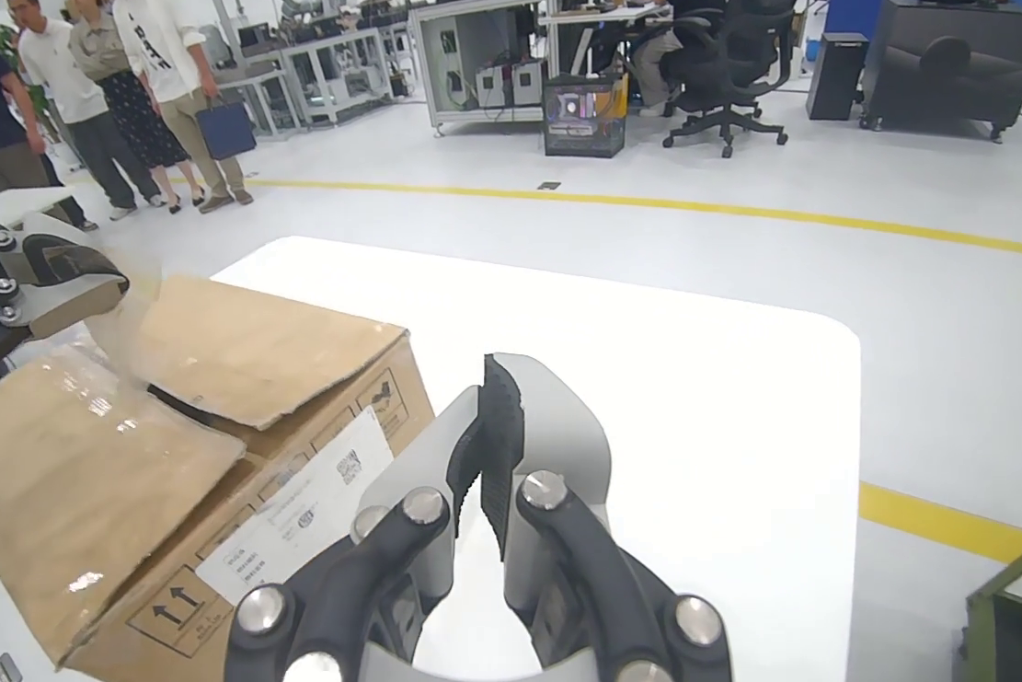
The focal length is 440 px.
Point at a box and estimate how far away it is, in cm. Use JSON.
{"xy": [98, 488], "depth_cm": 23.6}
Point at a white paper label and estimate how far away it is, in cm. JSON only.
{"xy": [307, 515], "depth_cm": 27.8}
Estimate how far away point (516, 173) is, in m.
2.668
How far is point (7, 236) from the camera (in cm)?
20.0
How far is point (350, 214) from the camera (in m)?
2.591
